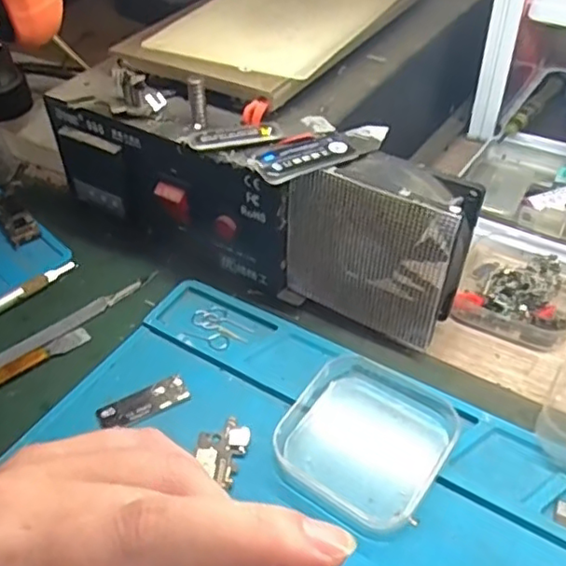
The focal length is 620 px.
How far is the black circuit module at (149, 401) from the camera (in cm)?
29.5
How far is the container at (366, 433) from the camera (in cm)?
26.5
